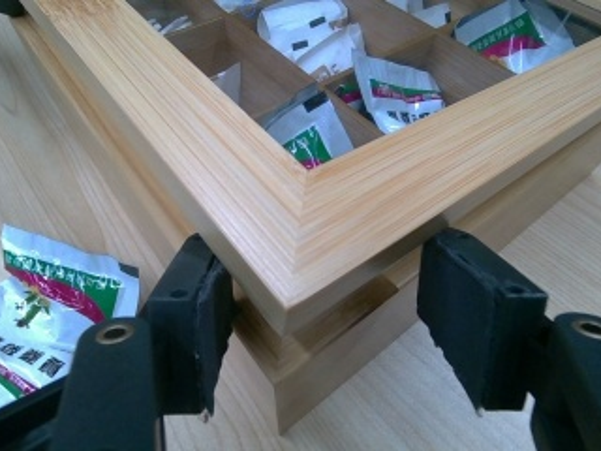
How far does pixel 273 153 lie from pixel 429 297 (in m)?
0.047

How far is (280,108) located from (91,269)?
0.104 metres

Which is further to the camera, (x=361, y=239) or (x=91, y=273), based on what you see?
(x=91, y=273)

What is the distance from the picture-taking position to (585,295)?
7.71 inches

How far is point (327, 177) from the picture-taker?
0.087 metres

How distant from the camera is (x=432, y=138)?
97 millimetres

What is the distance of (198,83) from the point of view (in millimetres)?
104

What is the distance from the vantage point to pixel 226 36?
19.6cm

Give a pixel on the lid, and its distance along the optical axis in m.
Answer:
(346,217), 0.081 m

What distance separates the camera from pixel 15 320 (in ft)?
0.557

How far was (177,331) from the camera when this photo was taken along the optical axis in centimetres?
6.8

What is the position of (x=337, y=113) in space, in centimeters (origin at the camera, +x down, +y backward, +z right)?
(-4.2, -15.5, 1.4)

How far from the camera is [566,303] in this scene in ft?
0.633

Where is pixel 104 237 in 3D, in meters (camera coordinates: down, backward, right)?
(0.006, -0.207, -0.101)

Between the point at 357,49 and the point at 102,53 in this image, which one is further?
the point at 357,49

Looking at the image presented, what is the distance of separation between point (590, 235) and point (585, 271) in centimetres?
2.4

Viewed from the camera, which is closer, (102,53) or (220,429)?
(102,53)

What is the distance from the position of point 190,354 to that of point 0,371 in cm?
12.8
